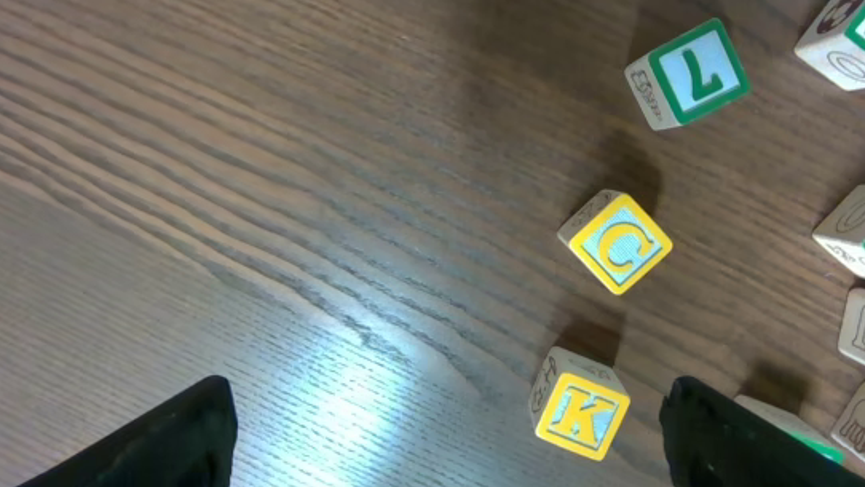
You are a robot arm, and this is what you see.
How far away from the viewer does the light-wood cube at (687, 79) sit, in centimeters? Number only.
19.0

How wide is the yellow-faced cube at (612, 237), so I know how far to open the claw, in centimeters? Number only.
3.4

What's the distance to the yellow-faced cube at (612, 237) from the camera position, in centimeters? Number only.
19.8

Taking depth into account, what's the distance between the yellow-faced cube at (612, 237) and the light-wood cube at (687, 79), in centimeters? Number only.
6.4

